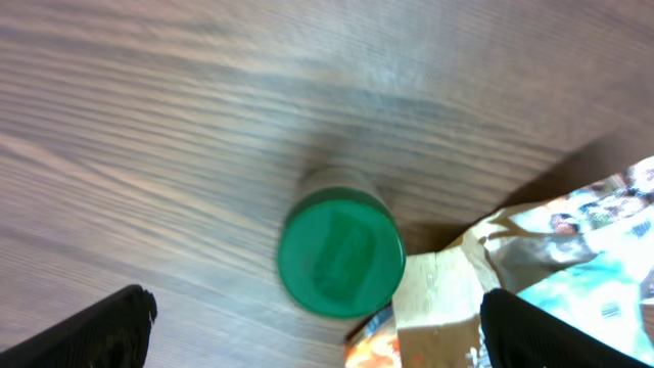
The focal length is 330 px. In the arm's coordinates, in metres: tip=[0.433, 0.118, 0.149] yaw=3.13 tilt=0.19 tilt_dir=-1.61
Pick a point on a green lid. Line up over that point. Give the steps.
Green lid: at (339, 257)
Where the gripper would land: (323, 222)
Error right in the picture: about 0.007 m
Error up in the picture: about -0.018 m
Picture right, in the arm's axes = (cos(yaw), sin(yaw)) = (cos(3.13), sin(3.13)) = (-1.000, 0.012)
Picture up, in the arm's axes = (-sin(yaw), cos(yaw)) = (-0.012, -1.000)
Move = error right * picture right + error up * picture up = 0.007 * (-1.000, 0.012) + (-0.018) * (-0.012, -1.000) = (-0.007, 0.018) m
Target = tip + move = (0.433, 0.118) + (-0.007, 0.018) = (0.426, 0.136) m
Length of the move = sqrt((-0.007)^2 + 0.018^2) = 0.019 m
Lined up already (within 0.02 m)? 0.019 < 0.02, so yes
